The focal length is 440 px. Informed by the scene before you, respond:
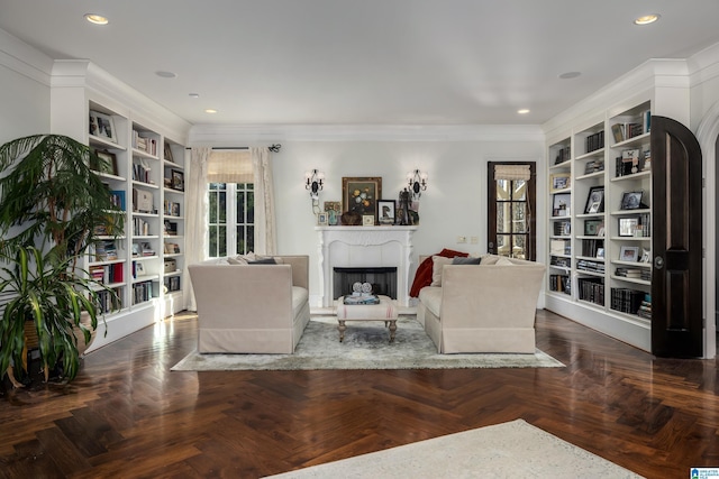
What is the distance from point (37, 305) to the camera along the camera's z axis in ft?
10.7

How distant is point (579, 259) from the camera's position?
600cm

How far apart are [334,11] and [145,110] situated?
136 inches

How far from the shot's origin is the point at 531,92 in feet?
17.4

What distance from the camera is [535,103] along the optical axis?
227 inches

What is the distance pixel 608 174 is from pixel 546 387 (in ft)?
9.88

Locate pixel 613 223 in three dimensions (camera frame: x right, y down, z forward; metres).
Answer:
(3.00, -0.19, 5.24)

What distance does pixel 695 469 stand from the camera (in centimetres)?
219

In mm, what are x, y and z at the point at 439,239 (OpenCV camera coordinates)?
(1278, 0, 7070)

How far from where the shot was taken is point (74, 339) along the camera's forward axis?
3.69m

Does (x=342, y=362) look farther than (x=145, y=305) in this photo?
No

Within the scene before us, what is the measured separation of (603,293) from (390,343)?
2.76 metres

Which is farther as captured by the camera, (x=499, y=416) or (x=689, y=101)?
(x=689, y=101)

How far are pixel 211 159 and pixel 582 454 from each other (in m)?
6.26

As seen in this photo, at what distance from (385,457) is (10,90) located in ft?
14.3

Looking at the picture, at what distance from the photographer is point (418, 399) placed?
10.4 ft

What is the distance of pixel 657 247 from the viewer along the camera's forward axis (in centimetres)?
426

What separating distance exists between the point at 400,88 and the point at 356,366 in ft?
10.3

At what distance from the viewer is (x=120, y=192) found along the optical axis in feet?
17.3

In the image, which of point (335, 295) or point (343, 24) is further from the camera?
point (335, 295)

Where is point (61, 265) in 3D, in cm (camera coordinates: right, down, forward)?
(-244, 21, 364)

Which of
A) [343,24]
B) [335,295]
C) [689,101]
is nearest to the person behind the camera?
[343,24]

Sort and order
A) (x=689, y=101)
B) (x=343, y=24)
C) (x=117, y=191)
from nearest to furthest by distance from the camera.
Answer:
(x=343, y=24)
(x=689, y=101)
(x=117, y=191)
